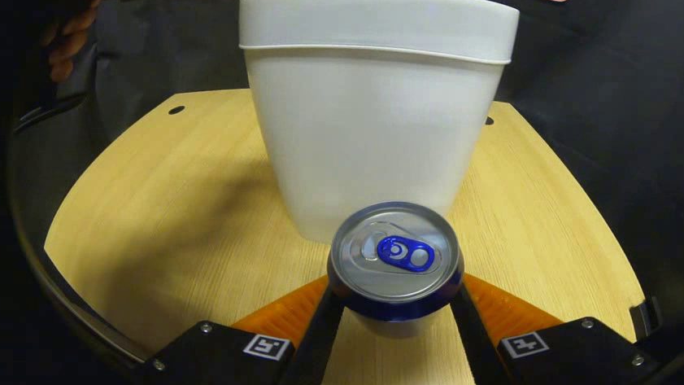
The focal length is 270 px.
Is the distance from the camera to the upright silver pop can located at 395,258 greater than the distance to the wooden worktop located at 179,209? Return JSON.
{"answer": false}
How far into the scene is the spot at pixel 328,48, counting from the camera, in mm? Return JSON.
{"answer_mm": 136}
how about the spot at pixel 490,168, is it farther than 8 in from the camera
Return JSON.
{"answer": true}
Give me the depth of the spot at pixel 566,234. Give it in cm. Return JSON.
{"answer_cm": 25.9}
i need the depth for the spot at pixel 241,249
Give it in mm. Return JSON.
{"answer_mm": 296}
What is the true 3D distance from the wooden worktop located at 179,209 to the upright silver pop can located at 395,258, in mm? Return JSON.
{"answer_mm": 361}
